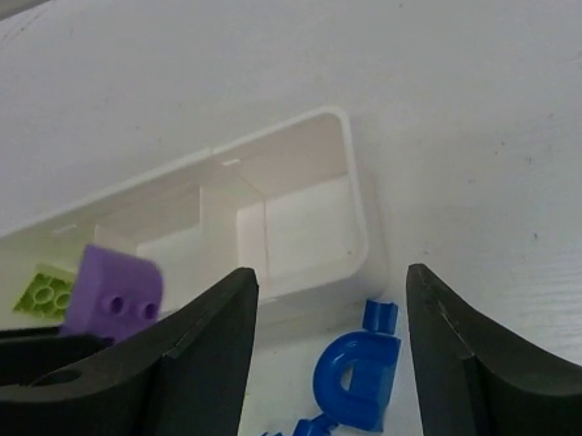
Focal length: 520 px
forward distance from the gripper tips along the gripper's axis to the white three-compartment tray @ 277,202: 0.14 m.
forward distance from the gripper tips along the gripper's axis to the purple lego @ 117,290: 0.03 m.
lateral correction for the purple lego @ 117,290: Left.
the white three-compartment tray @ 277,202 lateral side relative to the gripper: Left.
